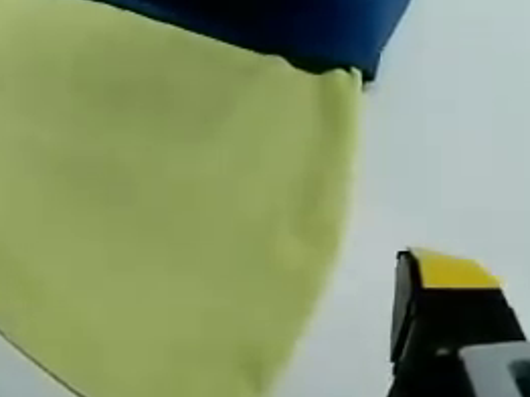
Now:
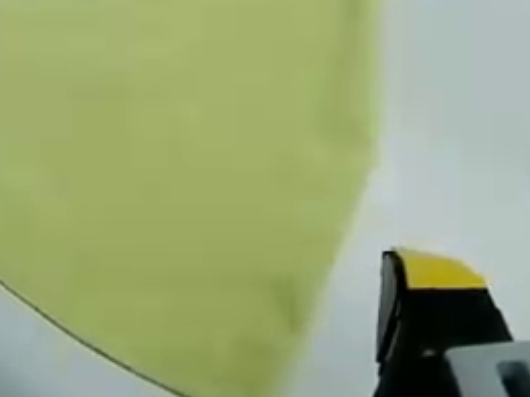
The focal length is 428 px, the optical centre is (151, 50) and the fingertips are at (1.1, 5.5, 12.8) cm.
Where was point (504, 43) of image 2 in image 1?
[479, 141]
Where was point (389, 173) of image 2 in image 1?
[355, 265]
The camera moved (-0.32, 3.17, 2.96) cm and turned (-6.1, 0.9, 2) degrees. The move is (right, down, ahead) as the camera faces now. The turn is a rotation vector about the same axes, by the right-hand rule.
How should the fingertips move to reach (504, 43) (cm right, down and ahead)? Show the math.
Same point in image 1: (479, 141)
Lens distortion: too large to triangulate
Depth ≈ 18.6 cm
Right of the camera ≈ 20.5 cm
Down from the camera ≈ -0.4 cm
Offset = (right, down, depth) - fingertips = (20.5, -0.4, 18.6) - (1.1, 5.5, 12.8) = (19.4, -5.9, 5.8) cm
If I closed now, would that point be between the fingertips? no
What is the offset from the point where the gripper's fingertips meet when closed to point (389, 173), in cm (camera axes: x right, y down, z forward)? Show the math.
Same point in image 1: (355, 265)
Lens distortion: too large to triangulate
Depth ≈ 15.8 cm
Right of the camera ≈ 10.2 cm
Down from the camera ≈ 5.2 cm
Offset = (right, down, depth) - fingertips = (10.2, 5.2, 15.8) - (1.1, 5.5, 12.8) = (9.1, -0.3, 3.0) cm
If I closed now, would that point be between the fingertips? no
